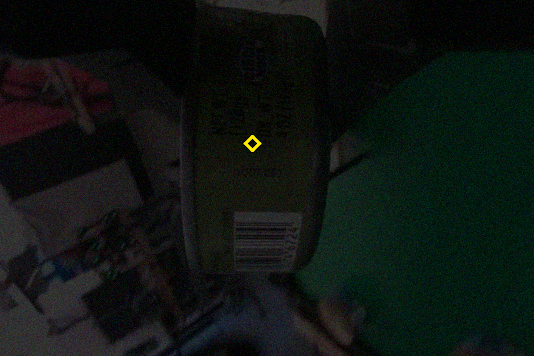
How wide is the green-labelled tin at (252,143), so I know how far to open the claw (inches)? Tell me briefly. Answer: The green-labelled tin at (252,143) is approximately 1.3 inches in width.
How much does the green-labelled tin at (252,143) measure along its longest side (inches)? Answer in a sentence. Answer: The maximum extent of the green-labelled tin at (252,143) is roughly 2.7 inches.
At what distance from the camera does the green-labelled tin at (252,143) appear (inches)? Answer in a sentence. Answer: The picture puts the green-labelled tin at (252,143) at a depth of 3.1 inches.
